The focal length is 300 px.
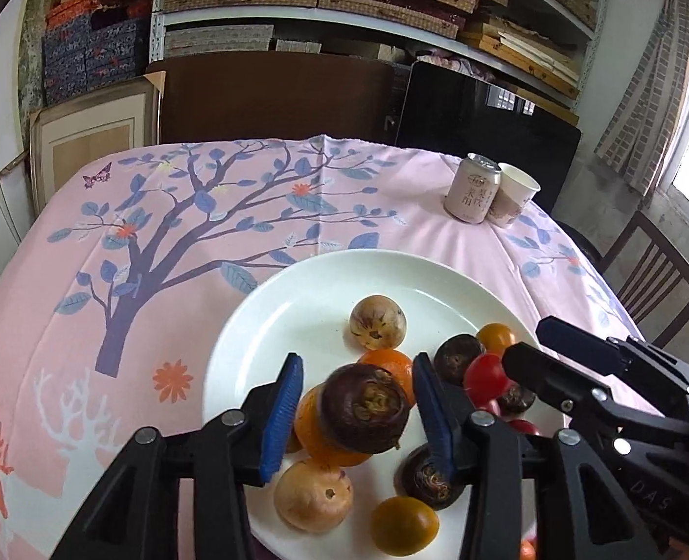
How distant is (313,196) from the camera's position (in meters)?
0.38

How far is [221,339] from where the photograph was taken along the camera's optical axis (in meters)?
0.17

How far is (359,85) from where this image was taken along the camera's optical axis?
3.026 ft

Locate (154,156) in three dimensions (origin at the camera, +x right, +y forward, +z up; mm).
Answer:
(-317, 398, 206)

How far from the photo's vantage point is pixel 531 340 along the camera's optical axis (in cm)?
22.1

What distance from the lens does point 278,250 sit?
29.9 centimetres

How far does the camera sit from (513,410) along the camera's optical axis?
7.26 inches

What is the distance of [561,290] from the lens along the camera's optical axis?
1.064 feet

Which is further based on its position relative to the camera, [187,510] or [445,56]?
[445,56]

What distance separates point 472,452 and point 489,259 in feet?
1.10

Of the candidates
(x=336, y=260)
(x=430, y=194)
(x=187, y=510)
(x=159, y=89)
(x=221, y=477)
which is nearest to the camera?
(x=221, y=477)

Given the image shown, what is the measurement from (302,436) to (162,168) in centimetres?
43.1

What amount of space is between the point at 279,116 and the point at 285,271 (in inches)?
37.01

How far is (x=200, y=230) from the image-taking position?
296 mm

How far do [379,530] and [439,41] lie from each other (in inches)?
52.20

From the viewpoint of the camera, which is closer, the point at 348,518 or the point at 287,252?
the point at 348,518

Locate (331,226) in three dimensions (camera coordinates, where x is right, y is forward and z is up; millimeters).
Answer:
(-16, 341, 61)

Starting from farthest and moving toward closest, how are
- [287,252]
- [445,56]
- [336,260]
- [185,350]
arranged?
[445,56], [287,252], [336,260], [185,350]

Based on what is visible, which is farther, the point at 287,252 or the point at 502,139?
the point at 502,139

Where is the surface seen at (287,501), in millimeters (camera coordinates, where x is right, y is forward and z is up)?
(-29, 115, -107)

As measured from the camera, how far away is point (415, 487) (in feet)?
0.45

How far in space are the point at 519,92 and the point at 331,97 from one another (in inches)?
31.92

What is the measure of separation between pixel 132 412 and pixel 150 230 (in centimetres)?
20.5
